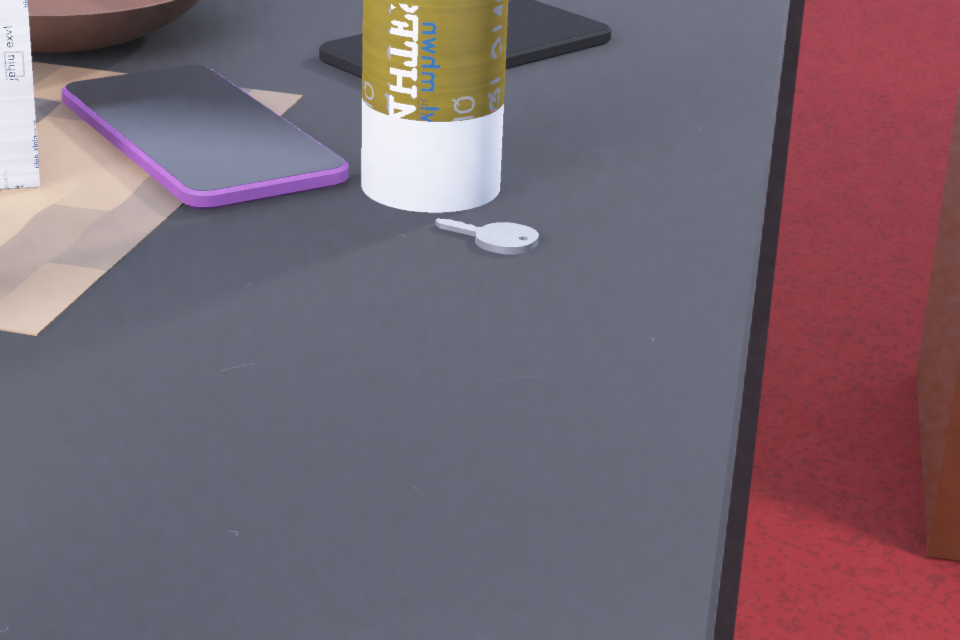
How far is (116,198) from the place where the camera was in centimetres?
80.1

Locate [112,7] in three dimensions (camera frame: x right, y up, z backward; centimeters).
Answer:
(-19.9, 16.9, -103.5)

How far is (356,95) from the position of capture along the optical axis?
0.933 meters

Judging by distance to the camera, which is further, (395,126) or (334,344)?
(395,126)

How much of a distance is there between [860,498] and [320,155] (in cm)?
153.5

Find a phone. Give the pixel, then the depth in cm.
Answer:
(204, 136), 84.8 cm

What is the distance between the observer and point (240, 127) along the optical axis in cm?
86.0

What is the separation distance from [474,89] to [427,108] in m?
0.021

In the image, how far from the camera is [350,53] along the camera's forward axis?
38.03 inches

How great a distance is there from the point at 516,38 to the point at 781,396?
1543 mm

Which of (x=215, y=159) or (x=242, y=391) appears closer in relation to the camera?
(x=242, y=391)

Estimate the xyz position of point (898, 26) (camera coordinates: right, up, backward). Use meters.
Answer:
(0.877, 0.615, -4.013)

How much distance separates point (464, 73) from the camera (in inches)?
30.63

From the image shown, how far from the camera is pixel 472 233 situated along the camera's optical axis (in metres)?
0.778

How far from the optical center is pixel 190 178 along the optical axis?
0.802 metres

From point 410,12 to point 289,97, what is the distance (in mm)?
172

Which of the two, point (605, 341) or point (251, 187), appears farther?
point (251, 187)

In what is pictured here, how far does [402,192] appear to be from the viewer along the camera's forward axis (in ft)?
2.625
